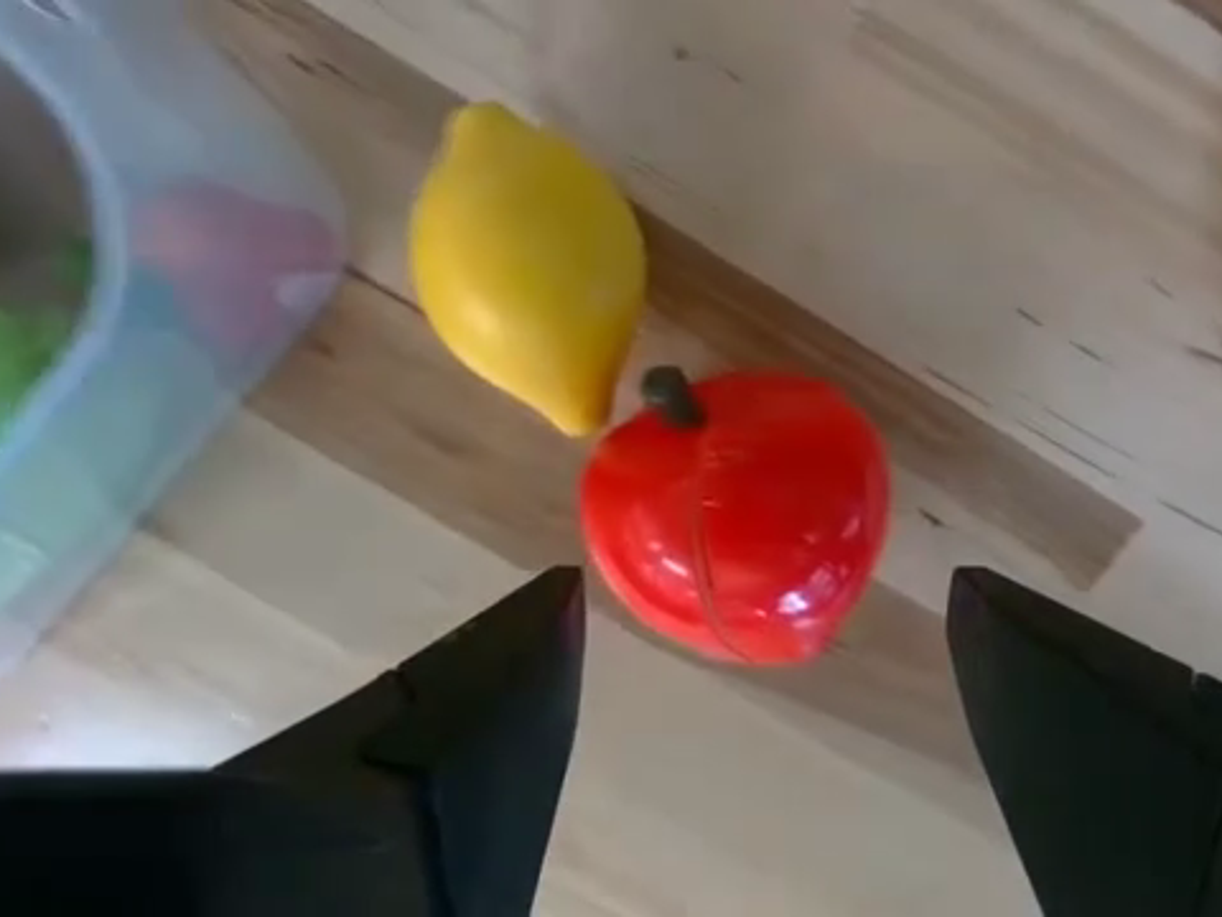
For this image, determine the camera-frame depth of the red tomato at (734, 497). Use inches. 5.7
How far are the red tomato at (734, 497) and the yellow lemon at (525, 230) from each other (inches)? 2.3
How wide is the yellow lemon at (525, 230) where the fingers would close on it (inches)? 1.7
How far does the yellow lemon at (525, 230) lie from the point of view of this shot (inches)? 5.7
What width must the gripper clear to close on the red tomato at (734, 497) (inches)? 2.2
